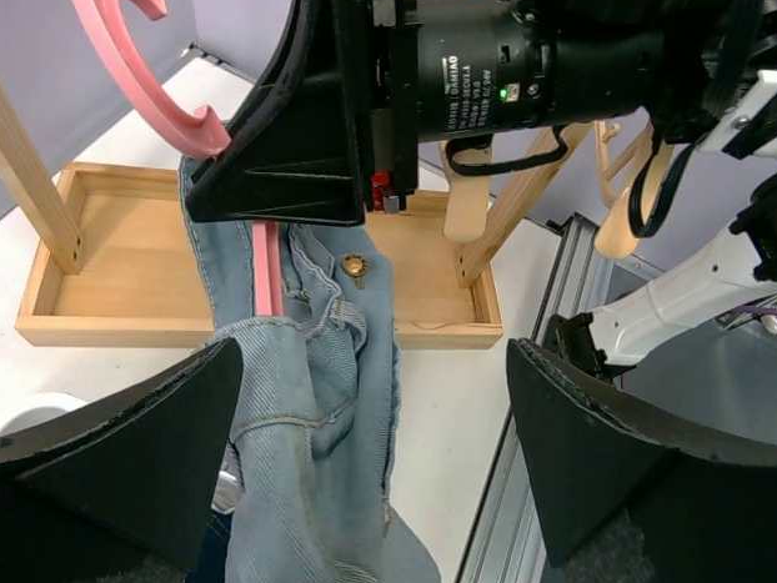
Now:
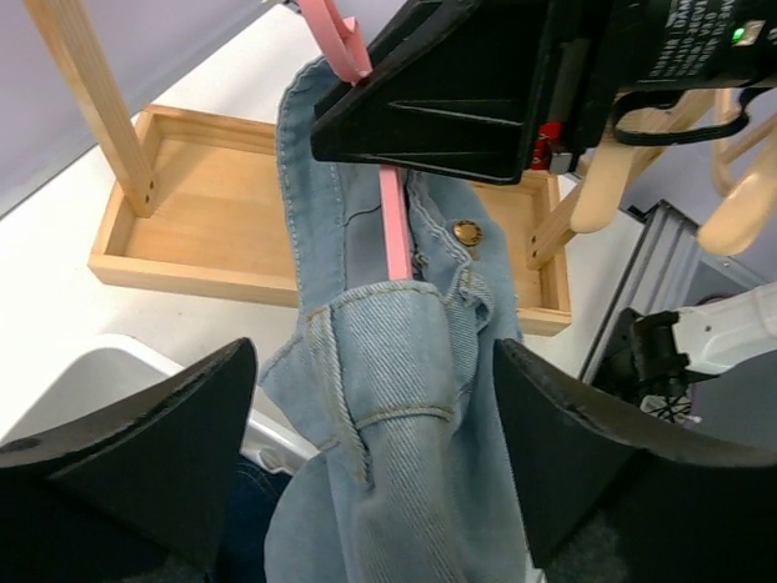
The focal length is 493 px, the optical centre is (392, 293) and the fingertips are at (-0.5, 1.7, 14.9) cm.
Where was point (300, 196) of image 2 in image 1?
[210, 248]
